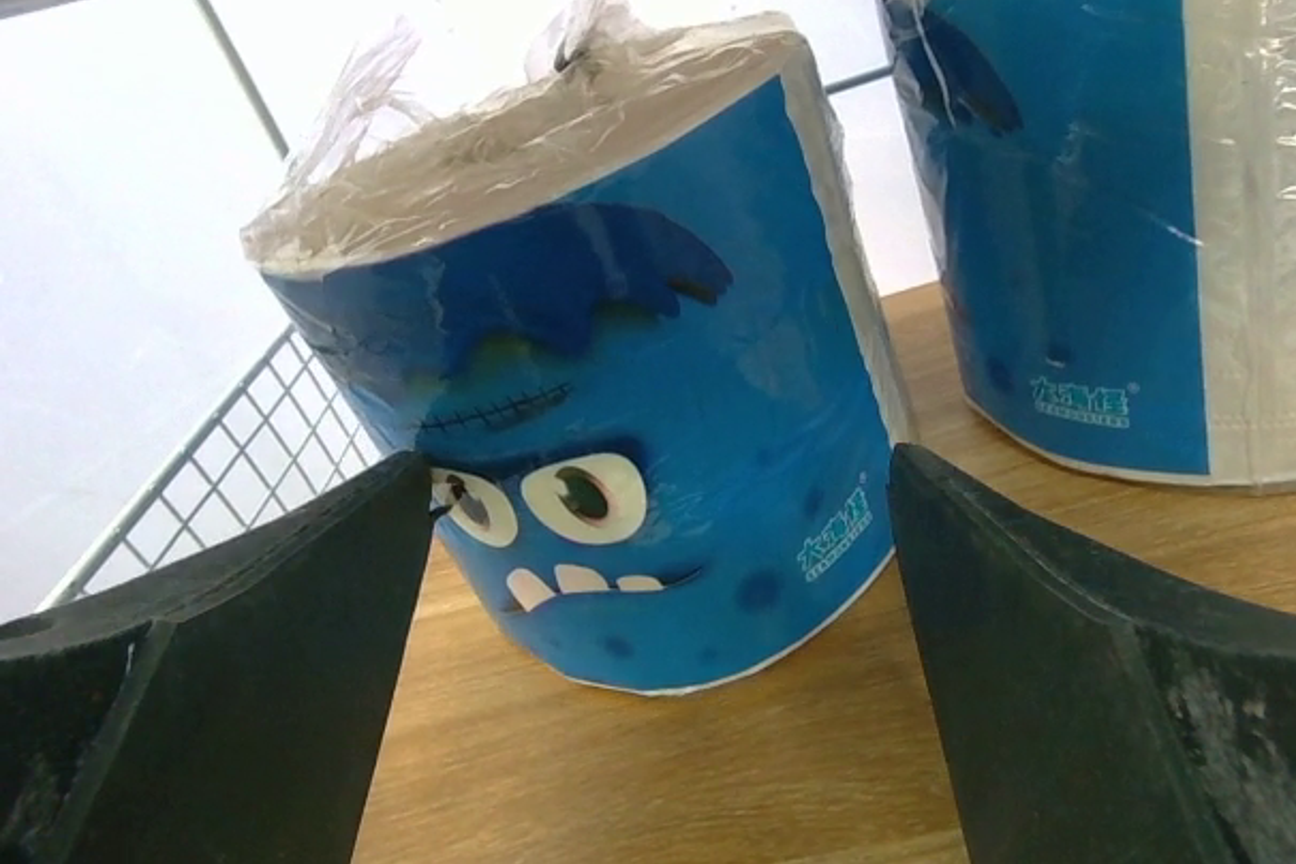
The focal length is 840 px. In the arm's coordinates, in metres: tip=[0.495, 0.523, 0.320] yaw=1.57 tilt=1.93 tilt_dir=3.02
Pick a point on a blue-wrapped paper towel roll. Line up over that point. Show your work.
Blue-wrapped paper towel roll: pixel (1134, 93)
Spot straight below the gripper: (732, 647)
Offset right in the picture ≈ 0.091 m
Offset up in the picture ≈ 0.011 m
Picture right, in the arm's axes = (cos(yaw), sin(yaw)) = (cos(1.57), sin(1.57)) = (0.001, 1.000)
Picture up, in the arm's axes = (-sin(yaw), cos(yaw)) = (-1.000, 0.001)
Move = offset right * picture right + offset up * picture up = 0.091 * (0.001, 1.000) + 0.011 * (-1.000, 0.001) = (-0.011, 0.091) m
New position = tip + move = (0.495, 0.523) + (-0.011, 0.091) = (0.484, 0.614) m
Length of the move = sqrt((-0.011)^2 + 0.091^2) = 0.092 m
Lined up before moving (within 0.02 m)? 0.092 >= 0.02, so no
